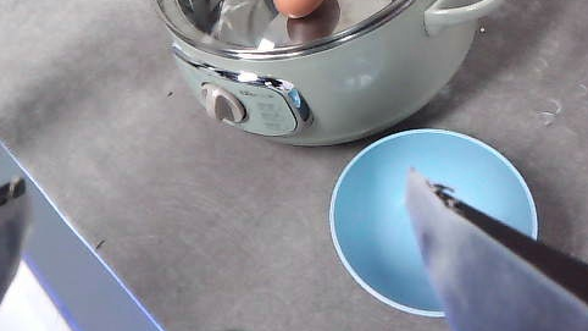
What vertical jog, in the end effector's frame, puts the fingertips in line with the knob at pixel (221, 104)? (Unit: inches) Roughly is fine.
The gripper should go 3 inches down.
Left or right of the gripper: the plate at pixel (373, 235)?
The plate at pixel (373, 235)? right.
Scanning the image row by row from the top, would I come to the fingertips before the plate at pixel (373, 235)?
Yes.
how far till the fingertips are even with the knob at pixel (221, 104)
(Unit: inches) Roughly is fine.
About 10 inches, forward only.
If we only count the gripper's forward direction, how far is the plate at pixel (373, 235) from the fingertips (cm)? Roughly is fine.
20 centimeters along the approach axis.
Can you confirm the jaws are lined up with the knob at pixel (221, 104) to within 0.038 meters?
No
